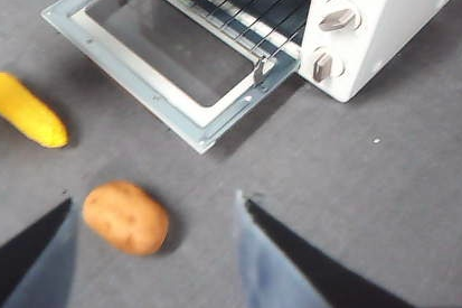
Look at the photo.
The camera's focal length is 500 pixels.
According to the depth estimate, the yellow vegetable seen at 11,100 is 589 mm from the camera.
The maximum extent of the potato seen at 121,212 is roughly 87 mm.
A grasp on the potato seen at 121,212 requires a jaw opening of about 58 mm.
